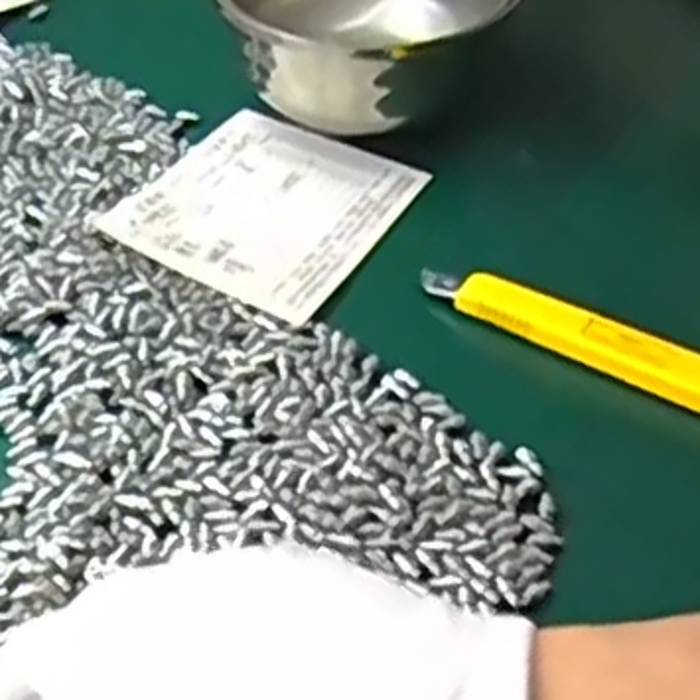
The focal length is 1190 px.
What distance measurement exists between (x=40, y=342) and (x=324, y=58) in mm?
154

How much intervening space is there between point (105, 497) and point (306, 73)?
7.52 inches

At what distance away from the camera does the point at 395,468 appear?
37.0 centimetres

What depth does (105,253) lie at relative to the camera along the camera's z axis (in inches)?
16.95

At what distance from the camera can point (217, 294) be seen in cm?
42.3

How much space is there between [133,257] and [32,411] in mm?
75

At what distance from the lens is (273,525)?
35.6cm

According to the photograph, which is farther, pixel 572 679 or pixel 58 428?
pixel 58 428

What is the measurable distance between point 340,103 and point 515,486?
178 mm

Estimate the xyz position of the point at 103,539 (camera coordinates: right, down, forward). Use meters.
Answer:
(-0.072, 0.055, 0.346)

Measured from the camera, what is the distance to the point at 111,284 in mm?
420

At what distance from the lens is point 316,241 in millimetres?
450

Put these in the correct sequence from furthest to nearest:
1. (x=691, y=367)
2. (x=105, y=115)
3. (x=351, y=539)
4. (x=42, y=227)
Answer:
(x=105, y=115), (x=42, y=227), (x=691, y=367), (x=351, y=539)

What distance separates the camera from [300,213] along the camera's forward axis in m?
0.460

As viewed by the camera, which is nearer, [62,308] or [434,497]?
[434,497]

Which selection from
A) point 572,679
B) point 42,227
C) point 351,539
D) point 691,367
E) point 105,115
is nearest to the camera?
point 572,679

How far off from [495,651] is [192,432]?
0.533 feet

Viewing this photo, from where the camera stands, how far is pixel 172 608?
257 millimetres

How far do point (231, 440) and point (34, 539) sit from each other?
6.9 centimetres

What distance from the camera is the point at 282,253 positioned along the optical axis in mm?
443

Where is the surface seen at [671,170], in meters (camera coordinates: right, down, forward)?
(0.129, -0.072, 0.484)

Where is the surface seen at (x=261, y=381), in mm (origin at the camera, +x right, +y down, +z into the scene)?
(-29, 10, 395)

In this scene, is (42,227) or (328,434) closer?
(328,434)
